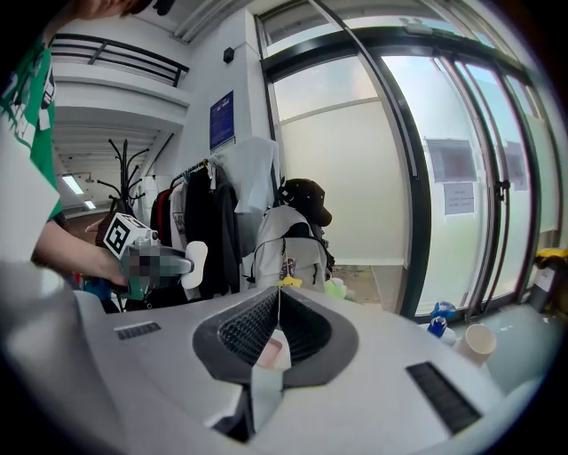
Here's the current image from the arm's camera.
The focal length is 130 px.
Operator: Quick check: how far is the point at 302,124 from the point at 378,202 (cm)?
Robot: 85.9 centimetres
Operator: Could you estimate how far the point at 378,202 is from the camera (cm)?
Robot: 80.3 centimetres
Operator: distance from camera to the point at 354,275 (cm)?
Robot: 97.7 centimetres
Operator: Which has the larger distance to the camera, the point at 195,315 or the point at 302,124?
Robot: the point at 302,124
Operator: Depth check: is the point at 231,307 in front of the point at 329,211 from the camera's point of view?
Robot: yes
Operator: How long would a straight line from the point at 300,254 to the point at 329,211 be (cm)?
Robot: 59.5 centimetres
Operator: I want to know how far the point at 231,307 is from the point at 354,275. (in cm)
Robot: 116.5 centimetres
